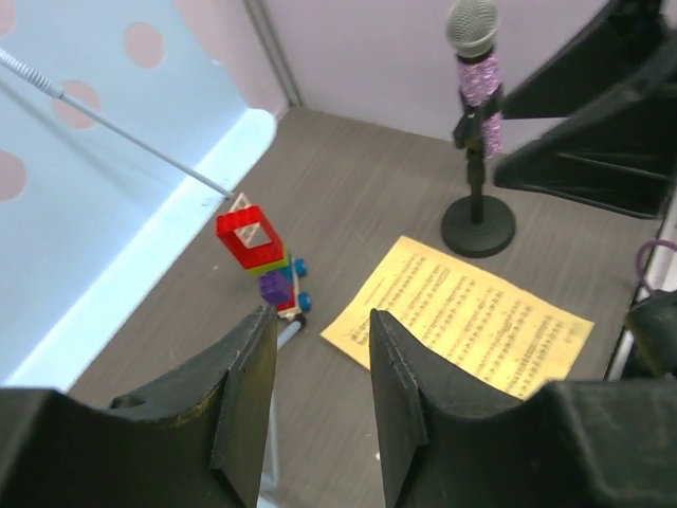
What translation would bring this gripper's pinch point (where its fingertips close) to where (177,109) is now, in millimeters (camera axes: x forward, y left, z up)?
(74, 74, 90)

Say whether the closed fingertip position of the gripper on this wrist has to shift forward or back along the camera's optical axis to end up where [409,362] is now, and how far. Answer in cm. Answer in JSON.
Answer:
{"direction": "back", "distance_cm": 5.7}

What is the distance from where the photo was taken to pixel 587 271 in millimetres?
622

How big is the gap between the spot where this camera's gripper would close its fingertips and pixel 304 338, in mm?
544

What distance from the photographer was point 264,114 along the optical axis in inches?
9.79

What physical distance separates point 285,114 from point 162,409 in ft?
3.193

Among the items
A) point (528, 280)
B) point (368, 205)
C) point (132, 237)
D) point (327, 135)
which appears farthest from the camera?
point (327, 135)

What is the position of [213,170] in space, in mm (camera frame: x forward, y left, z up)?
(232, 64, 42)

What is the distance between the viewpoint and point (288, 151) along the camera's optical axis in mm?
910

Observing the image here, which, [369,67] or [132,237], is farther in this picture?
[369,67]

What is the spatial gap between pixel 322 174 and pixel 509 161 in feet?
2.071

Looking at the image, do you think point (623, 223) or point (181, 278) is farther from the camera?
point (181, 278)

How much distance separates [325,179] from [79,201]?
25.86 inches

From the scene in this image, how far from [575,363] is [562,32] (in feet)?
1.375

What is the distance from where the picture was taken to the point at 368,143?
0.865 m

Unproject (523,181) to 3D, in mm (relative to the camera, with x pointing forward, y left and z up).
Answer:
(245, -98, 39)

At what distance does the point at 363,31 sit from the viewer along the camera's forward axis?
757 mm

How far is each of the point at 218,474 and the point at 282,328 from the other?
639mm

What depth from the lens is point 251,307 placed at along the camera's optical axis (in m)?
0.733

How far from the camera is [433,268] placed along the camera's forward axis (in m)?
0.686

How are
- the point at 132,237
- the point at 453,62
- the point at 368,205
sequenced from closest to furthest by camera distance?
the point at 132,237 → the point at 453,62 → the point at 368,205

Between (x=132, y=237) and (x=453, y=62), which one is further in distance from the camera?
(x=453, y=62)

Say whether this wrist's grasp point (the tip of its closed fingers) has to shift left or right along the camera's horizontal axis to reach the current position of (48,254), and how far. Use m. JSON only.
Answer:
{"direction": "left", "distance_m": 0.122}

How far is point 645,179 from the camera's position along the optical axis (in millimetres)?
217

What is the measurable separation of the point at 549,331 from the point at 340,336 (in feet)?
0.917

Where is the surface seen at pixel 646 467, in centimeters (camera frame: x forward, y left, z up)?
(3.0, -2.0, -1.4)

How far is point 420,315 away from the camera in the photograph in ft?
2.132
